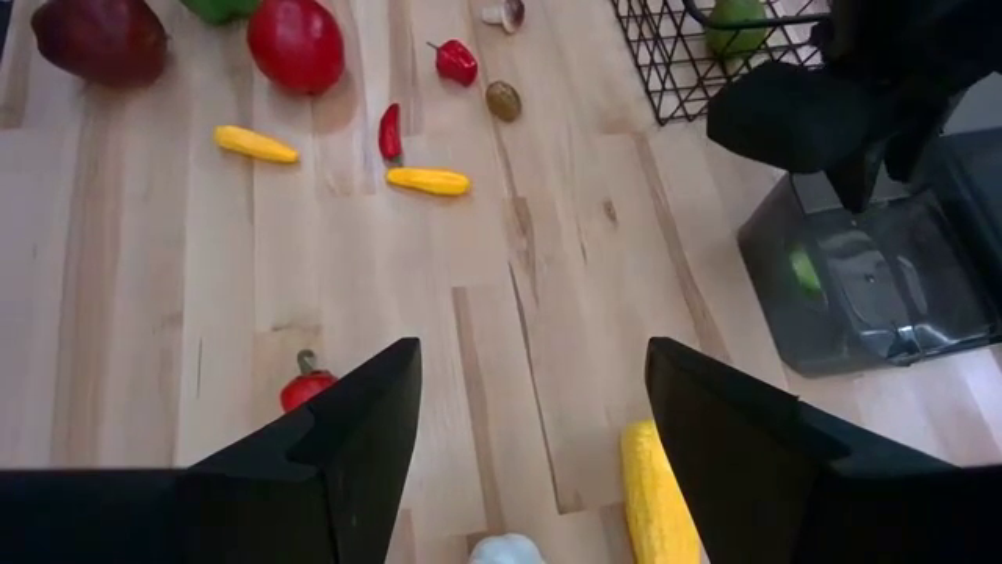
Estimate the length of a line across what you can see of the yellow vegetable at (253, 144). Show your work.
Physical span: about 6.2 cm
Edges: (214, 132), (298, 158)
Apparent span = sqrt((298 - 214)^2 + (158 - 132)^2) = 88 px
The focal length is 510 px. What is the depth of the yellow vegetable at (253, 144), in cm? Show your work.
Depth = focal length * physical span / apparent span = 510 * 6.2 / 88 = 35.9 cm
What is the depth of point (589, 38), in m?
0.45
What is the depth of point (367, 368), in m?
0.09
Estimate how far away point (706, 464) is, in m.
0.08
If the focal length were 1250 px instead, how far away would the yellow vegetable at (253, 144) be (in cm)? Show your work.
Depth = focal length * physical span / apparent span = 1250 * 6.2 / 88 = 88.1 cm
